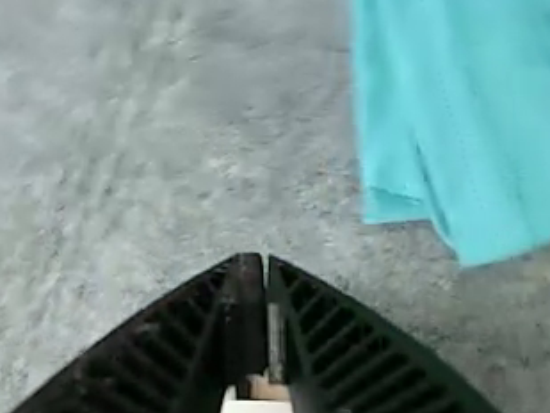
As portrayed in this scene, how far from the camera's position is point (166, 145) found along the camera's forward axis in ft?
0.746

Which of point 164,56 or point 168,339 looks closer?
point 168,339

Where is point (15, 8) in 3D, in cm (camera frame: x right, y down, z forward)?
(-7.0, -5.4, 21.7)

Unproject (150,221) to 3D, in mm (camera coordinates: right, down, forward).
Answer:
(-36, 4, 236)

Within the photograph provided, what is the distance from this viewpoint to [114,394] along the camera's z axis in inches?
3.95

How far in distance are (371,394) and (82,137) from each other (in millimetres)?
150

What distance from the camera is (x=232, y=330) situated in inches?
4.87

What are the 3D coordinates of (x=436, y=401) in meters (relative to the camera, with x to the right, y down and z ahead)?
(0.019, 0.023, 0.098)

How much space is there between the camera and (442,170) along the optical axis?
0.225 m

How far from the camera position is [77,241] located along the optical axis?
23.9 centimetres

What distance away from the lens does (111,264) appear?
241mm

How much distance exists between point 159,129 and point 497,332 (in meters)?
0.117

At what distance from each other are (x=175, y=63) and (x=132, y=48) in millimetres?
12

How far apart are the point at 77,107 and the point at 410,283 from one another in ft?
0.358

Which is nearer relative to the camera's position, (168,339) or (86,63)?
(168,339)

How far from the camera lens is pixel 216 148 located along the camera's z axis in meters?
0.228

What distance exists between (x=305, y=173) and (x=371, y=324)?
0.397ft

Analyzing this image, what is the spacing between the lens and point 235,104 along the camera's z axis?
0.223 m

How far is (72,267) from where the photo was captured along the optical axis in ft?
0.795

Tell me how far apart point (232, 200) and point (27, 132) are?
0.061 m

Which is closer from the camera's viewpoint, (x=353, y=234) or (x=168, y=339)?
(x=168, y=339)
